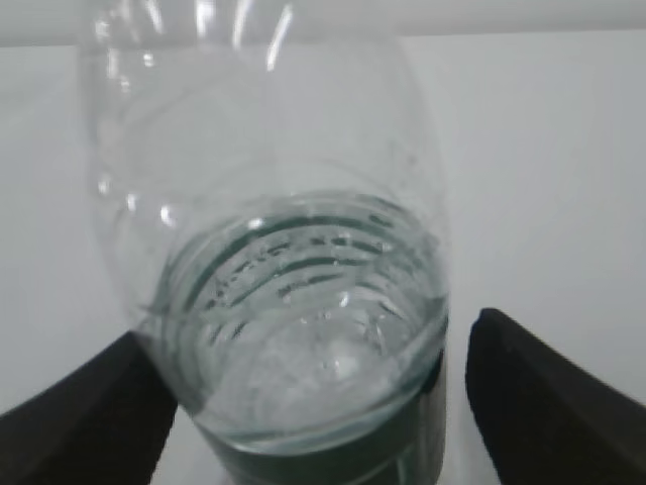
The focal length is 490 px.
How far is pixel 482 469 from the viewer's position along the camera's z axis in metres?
0.15

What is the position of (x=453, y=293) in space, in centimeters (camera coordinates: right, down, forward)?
(5.2, 2.8, 20.2)

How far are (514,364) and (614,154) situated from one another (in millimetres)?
204

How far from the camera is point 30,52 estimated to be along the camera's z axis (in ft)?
1.55

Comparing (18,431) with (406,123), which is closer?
(18,431)

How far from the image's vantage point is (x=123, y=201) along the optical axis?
0.30 metres

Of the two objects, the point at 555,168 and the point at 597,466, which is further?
the point at 555,168

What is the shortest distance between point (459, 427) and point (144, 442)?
10.4 centimetres

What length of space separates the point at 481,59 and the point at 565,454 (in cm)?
32.2

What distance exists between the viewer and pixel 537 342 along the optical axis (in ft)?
0.32

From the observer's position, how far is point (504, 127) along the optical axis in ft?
0.93

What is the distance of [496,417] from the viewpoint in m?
0.10

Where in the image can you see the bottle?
(273, 253)

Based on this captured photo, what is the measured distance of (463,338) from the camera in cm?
18.6

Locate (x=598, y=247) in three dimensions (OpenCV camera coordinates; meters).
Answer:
(0.115, 0.009, 0.210)

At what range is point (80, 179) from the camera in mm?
303

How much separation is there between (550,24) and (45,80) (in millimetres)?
411

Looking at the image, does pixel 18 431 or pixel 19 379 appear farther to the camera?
pixel 19 379
